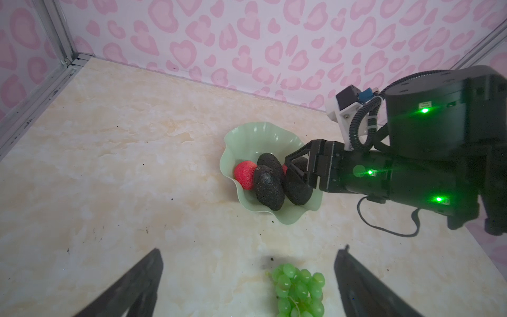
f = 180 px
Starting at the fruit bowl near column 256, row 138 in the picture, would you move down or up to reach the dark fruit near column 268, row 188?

down

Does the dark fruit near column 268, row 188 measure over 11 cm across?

nope

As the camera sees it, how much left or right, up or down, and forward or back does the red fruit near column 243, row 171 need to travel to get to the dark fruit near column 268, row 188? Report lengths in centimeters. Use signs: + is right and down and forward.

(+4.4, +2.7, -2.9)

